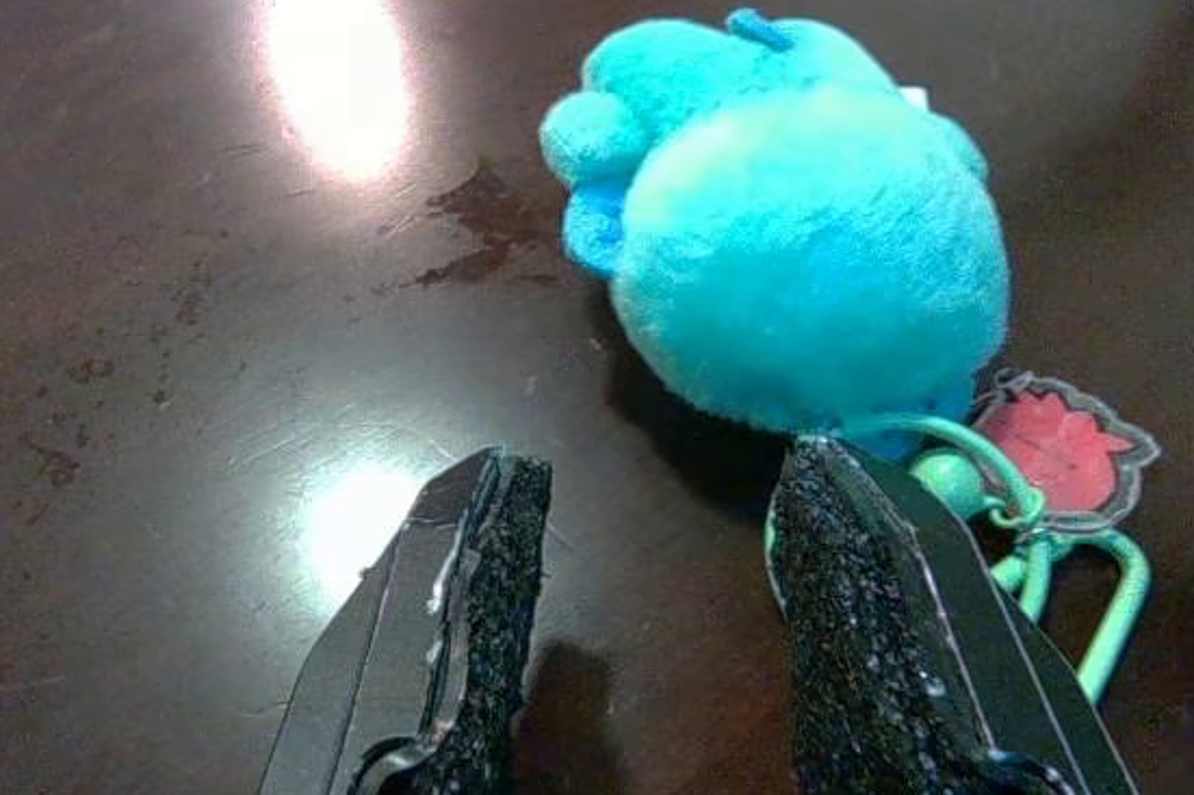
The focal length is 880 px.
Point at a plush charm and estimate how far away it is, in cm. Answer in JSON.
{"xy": [787, 224], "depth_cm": 12.2}
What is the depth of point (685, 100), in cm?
14.2
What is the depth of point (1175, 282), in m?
0.173
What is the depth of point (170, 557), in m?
0.140
